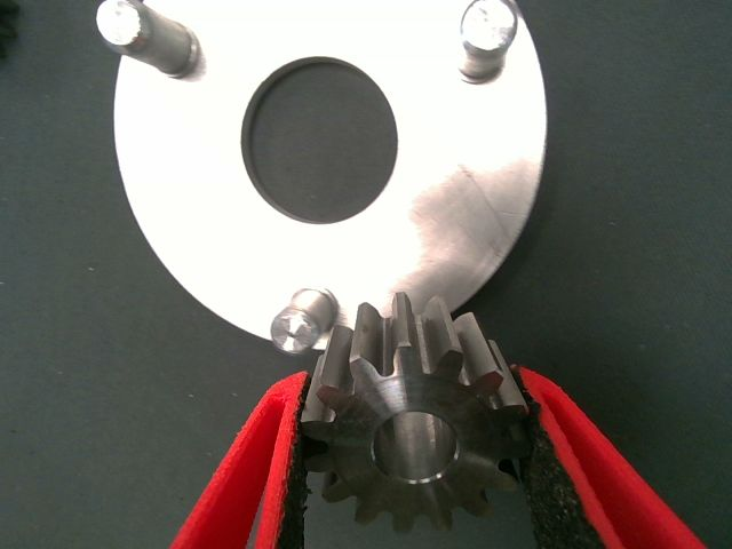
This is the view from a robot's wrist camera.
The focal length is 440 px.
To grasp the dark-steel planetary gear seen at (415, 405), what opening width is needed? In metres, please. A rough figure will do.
0.04 m
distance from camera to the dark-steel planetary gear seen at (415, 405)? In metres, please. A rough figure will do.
0.08 m
